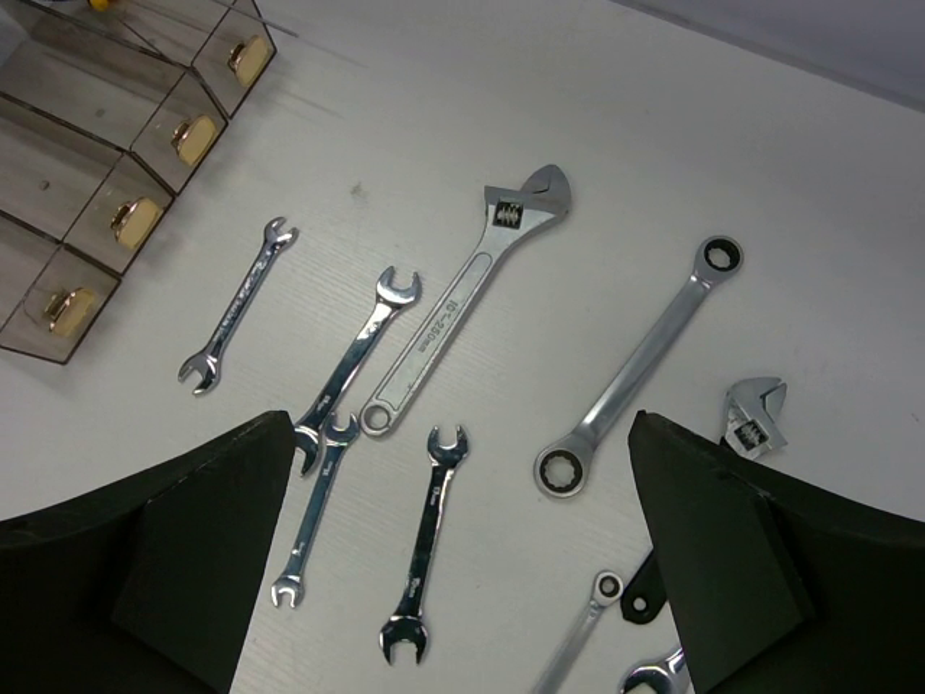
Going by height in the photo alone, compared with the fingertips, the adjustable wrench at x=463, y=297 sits higher.
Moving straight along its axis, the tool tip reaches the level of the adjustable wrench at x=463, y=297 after 8.7 inches.
